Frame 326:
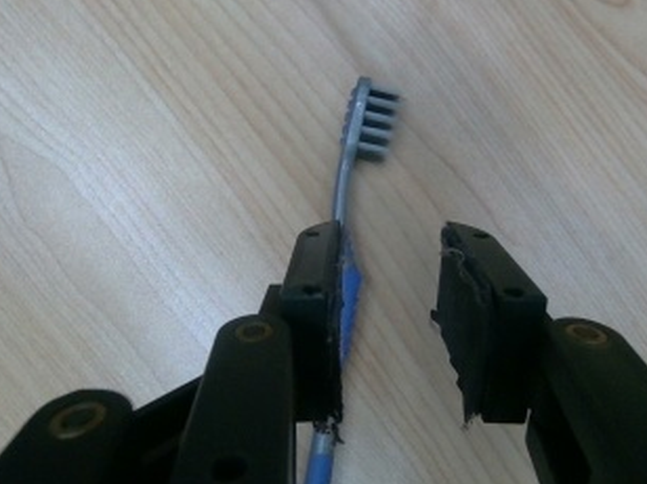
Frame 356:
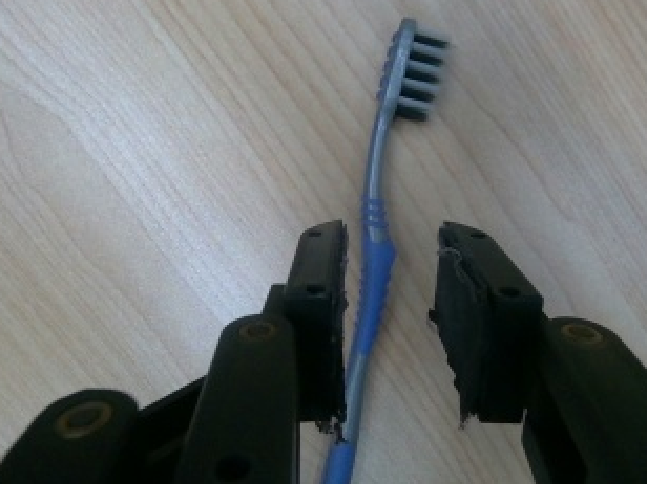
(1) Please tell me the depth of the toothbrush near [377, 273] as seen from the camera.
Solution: The distance from the camera to the toothbrush near [377, 273] is 144 millimetres.
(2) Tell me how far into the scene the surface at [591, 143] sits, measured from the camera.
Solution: The camera is separated from the surface at [591, 143] by 149 millimetres.
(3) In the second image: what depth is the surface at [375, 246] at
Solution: From the lens, the surface at [375, 246] is about 144 millimetres away.
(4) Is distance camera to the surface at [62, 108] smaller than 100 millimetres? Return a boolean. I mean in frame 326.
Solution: false
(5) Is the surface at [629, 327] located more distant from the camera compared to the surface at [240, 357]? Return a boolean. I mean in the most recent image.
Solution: true
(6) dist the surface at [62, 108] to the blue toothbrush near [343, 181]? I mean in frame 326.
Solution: The direct distance between the surface at [62, 108] and the blue toothbrush near [343, 181] works out to 105 millimetres.
